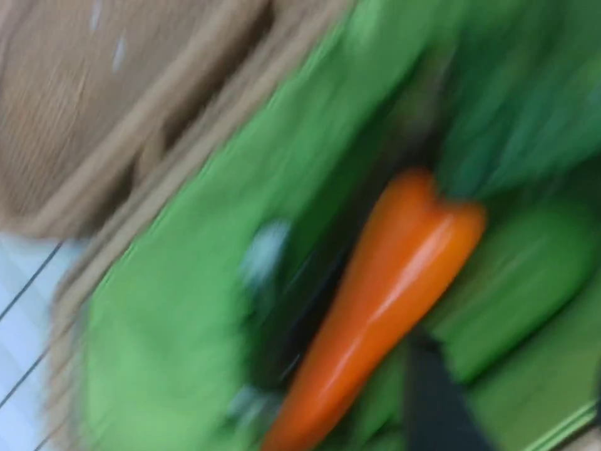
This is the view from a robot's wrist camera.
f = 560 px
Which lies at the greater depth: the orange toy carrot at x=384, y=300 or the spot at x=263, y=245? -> spot at x=263, y=245
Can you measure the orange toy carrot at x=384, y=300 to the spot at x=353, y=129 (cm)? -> 8.2
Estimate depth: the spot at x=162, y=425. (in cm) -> 25.0
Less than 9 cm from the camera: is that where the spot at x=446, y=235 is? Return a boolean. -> False
